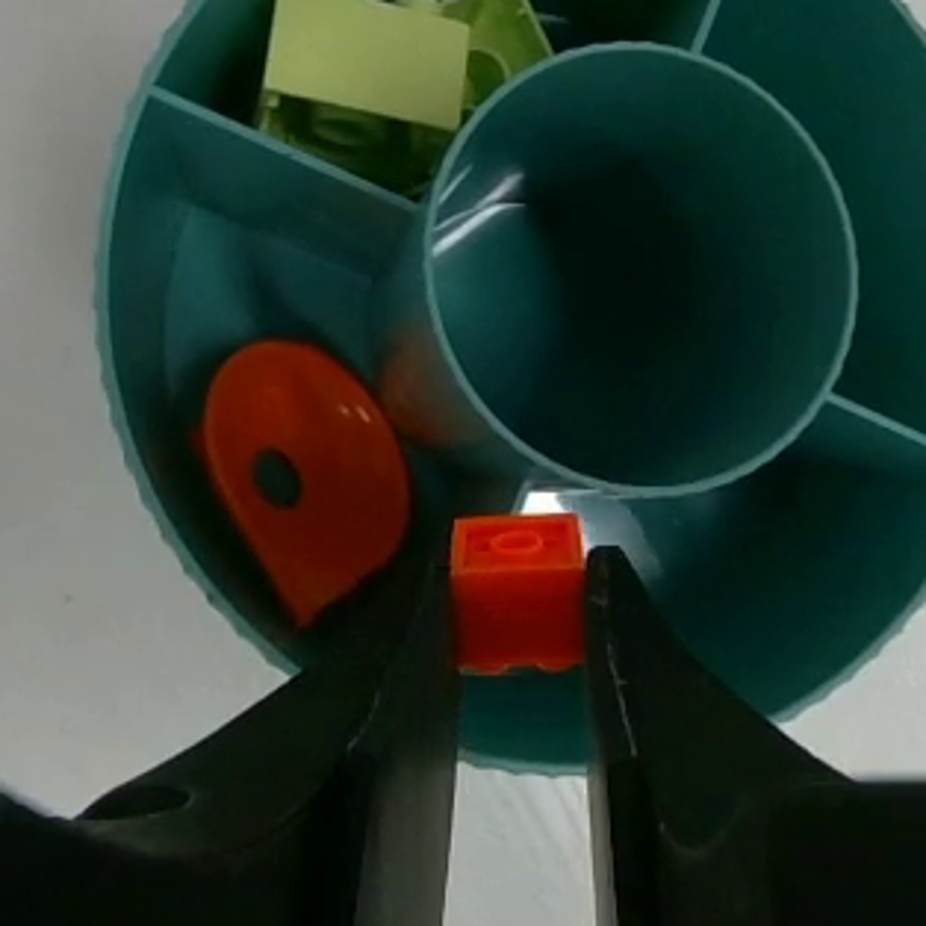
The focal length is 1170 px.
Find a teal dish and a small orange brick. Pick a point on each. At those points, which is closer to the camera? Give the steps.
Teal dish: pixel (871, 122), depth ≈ 21.0 cm
Small orange brick: pixel (517, 594), depth ≈ 13.5 cm
Depths: 13.5 < 21.0
Closer to the camera: small orange brick
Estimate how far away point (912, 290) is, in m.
0.213
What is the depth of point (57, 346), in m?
0.247
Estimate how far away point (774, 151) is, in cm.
17.0
